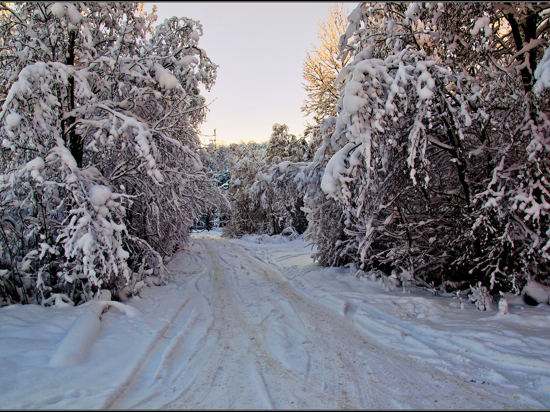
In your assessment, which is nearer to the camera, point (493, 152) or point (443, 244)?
point (493, 152)

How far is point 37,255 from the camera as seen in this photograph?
17.2ft

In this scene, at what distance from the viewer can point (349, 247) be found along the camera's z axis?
8679 millimetres

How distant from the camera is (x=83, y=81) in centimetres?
505

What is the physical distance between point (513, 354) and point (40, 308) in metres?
6.49

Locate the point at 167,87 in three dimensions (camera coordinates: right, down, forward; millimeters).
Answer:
(-2345, -2586, 6332)

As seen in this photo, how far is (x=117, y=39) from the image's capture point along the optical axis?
6.33 m

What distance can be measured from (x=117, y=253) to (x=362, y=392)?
413 centimetres

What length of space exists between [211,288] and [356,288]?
12.0 feet

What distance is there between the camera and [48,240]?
17.4ft

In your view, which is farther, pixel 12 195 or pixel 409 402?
pixel 12 195

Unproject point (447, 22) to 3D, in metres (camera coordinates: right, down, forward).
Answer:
(3.30, -3.53, 5.67)

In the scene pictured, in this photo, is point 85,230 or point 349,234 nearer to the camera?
point 85,230

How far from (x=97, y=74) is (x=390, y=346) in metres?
6.95

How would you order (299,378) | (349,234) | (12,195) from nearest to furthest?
1. (299,378)
2. (12,195)
3. (349,234)

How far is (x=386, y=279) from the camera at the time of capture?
6995 mm

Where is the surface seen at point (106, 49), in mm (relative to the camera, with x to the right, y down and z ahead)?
(-3878, -3611, 6670)

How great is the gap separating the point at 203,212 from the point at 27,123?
682 centimetres

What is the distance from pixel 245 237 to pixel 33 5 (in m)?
18.2

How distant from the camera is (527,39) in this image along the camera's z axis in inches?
205

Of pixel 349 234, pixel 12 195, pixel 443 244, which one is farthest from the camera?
pixel 349 234

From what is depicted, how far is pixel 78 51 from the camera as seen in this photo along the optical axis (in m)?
6.42

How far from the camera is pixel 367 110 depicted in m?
4.64
